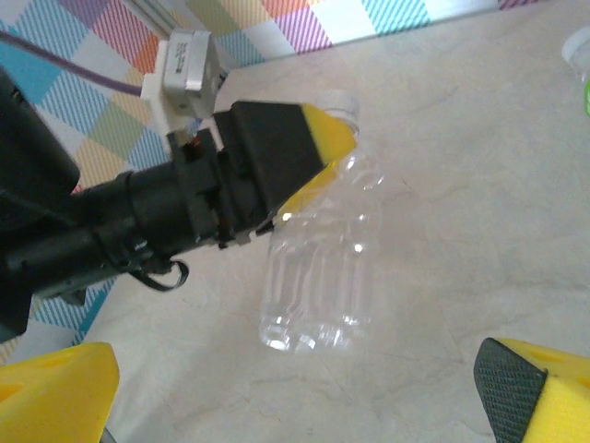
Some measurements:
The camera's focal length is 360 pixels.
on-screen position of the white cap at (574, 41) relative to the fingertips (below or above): above
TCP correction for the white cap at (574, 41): 259 millimeters right and 75 millimeters up
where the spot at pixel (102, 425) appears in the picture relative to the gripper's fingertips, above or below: below
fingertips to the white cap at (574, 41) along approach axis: 305 millimeters
